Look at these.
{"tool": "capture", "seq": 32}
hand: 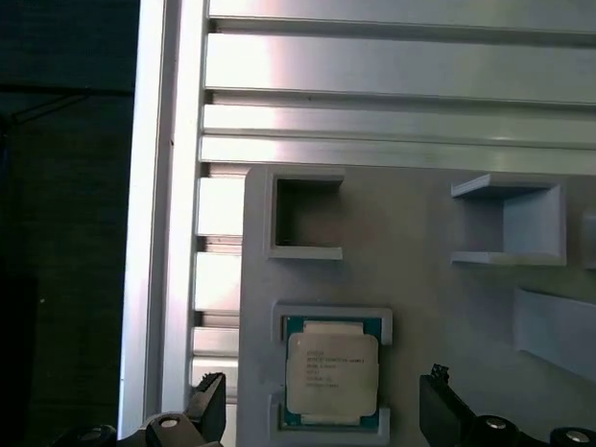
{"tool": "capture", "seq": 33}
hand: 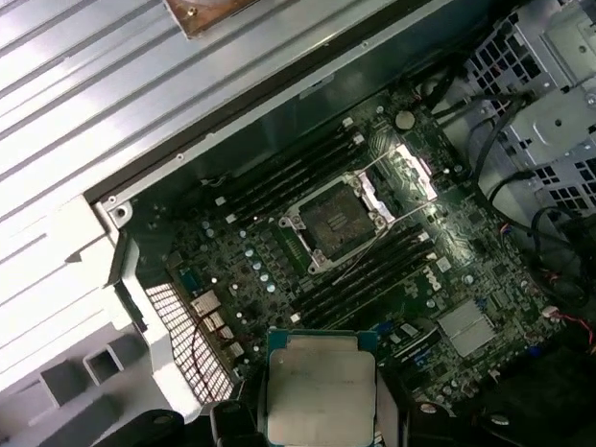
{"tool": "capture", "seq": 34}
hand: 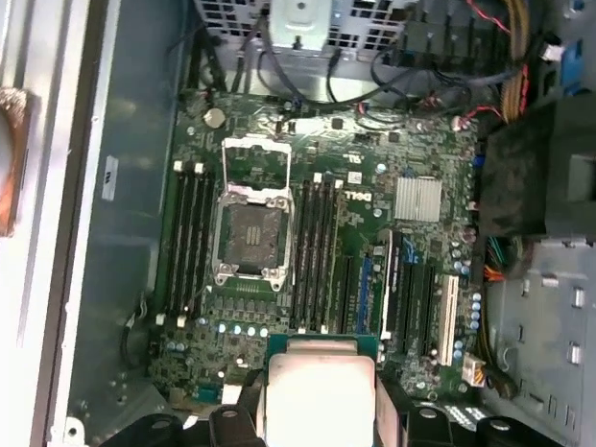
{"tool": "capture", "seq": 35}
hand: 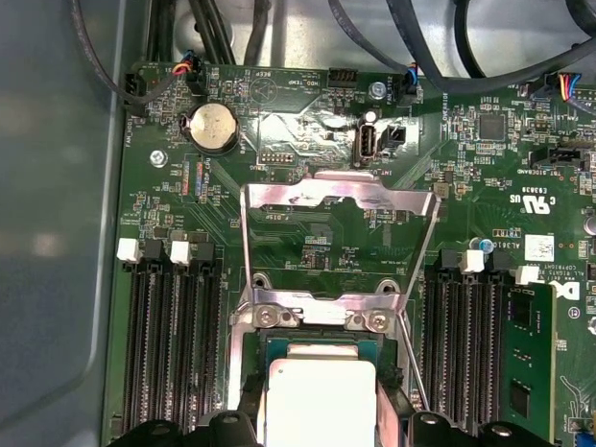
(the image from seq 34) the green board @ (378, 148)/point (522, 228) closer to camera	Point (522, 228).
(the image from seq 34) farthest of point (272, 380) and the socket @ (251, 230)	The socket @ (251, 230).
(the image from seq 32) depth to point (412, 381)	8 in.
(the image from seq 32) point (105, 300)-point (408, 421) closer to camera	Point (408, 421).
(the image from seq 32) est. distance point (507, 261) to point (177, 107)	7 in.
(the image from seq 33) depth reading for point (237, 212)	15 in.
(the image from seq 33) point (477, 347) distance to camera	15 in.
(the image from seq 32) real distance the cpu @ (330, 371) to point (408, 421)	2 in.
